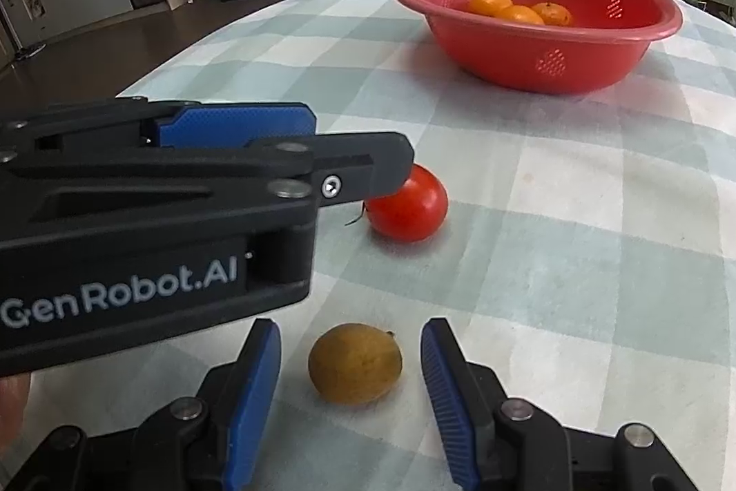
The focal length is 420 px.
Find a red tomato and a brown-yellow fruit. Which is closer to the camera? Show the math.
Red tomato: pixel (414, 212), depth ≈ 15.5 cm
Brown-yellow fruit: pixel (356, 358), depth ≈ 11.6 cm
Comparison: 11.6 < 15.5
Answer: brown-yellow fruit
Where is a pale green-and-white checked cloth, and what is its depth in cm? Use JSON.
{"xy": [671, 249], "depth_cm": 13.9}
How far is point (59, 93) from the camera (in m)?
2.092
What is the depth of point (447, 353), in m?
0.101
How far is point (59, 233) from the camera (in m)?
0.041
